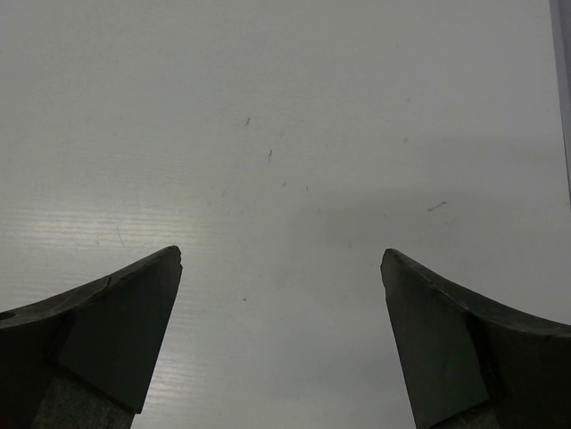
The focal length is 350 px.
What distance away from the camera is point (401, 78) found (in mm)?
320

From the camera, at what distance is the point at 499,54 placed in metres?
0.329

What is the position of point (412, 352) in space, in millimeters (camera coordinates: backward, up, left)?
(-110, -44, -38)

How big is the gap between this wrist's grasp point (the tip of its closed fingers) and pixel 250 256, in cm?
14.1

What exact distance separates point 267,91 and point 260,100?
0.034 ft

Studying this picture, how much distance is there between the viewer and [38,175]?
29.3 cm

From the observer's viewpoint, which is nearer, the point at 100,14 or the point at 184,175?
the point at 184,175

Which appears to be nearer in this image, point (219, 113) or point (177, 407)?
point (177, 407)

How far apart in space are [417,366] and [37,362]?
0.097 meters

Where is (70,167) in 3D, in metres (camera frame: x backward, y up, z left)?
(-0.295, 0.038, 0.189)

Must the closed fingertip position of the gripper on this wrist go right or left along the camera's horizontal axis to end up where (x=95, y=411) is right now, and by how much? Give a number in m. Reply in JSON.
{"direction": "left", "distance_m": 0.045}

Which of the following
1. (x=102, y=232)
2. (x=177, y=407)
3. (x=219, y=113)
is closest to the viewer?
(x=177, y=407)

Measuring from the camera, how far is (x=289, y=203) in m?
0.296

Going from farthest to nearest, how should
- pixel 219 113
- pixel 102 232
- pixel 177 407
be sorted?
pixel 219 113
pixel 102 232
pixel 177 407

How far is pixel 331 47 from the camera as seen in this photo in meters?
0.324

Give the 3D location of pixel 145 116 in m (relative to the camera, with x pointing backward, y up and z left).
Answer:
(-0.306, 0.084, 0.129)

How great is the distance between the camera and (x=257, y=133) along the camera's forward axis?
0.306 m

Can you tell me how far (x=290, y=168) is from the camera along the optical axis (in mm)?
301

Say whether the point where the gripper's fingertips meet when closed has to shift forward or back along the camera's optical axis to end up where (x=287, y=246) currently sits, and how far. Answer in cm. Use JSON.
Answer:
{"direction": "forward", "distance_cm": 14.0}

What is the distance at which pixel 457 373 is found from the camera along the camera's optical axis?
0.263 ft

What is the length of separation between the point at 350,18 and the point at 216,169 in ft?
0.631

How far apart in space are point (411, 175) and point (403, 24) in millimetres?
149

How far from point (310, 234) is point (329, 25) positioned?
0.652ft

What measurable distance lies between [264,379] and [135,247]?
0.147 metres

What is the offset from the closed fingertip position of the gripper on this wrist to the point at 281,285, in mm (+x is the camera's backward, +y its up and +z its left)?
(-134, -40, 4)

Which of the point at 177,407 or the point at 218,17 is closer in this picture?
the point at 177,407

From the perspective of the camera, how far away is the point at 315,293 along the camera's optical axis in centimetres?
28.3
